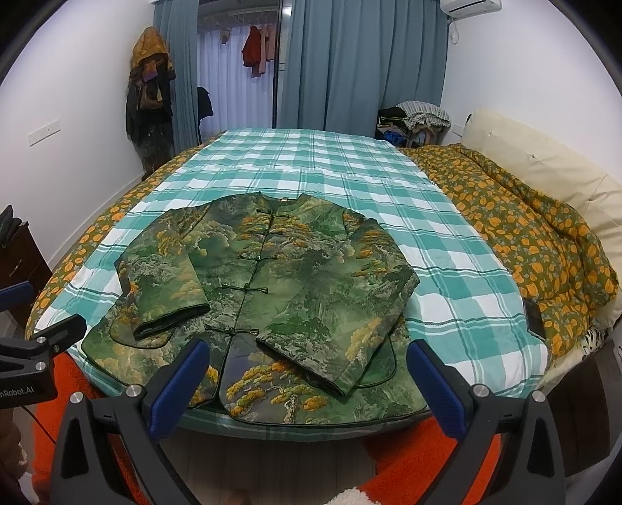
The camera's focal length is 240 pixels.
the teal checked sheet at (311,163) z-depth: 3 ft
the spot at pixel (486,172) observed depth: 3 ft
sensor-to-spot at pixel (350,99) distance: 7 ft
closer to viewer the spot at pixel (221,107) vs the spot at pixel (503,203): the spot at pixel (503,203)
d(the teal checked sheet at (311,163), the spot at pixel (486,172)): 3 ft
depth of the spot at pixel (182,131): 8 ft
